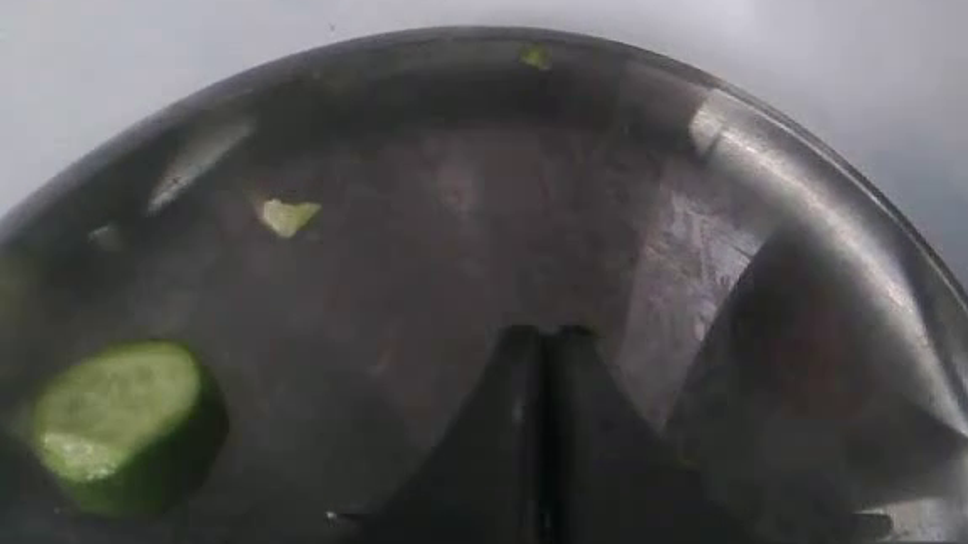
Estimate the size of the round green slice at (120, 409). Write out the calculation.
Physical size ≈ 2.7 cm
Opposite edges: (92, 357), (173, 503)
Apparent size = √((173 - 92)² + (503 - 357)²) = 167 px
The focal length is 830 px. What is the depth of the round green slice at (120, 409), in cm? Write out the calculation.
Depth = focal length × physical size / apparent size = 830 × 2.7 / 167 = 13.4 cm
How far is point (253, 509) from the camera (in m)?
0.141
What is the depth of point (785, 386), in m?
0.192
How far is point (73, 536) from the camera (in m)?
0.130
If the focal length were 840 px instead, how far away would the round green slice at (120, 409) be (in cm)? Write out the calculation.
Depth = focal length × physical size / apparent size = 840 × 2.7 / 167 = 13.6 cm
